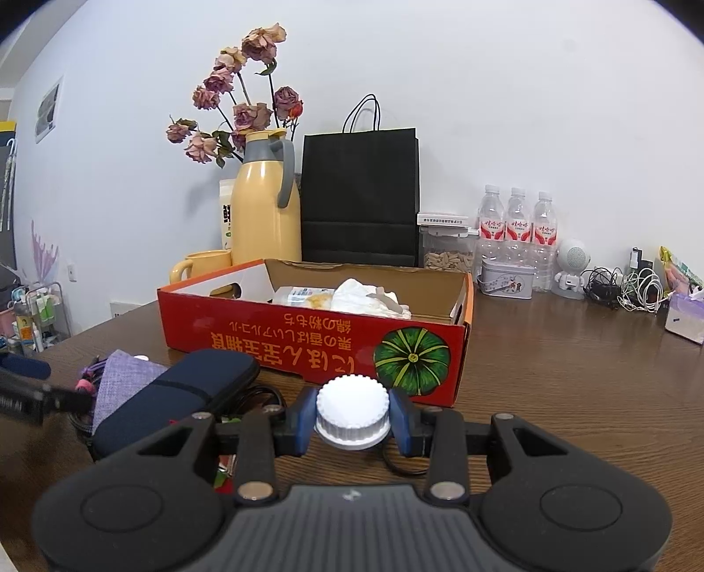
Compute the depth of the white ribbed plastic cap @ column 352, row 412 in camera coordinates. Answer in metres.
0.126 metres or so.
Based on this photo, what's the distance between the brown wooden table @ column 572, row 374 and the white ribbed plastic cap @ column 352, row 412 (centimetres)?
It comes to 29.2 centimetres.
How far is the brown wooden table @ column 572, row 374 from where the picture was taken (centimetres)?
Close to 29.5 centimetres.
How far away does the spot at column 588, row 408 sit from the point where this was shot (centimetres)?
It's roughly 23.1 centimetres from the lens.
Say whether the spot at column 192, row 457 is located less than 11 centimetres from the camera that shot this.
Yes.
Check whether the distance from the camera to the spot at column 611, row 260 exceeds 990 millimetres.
No.
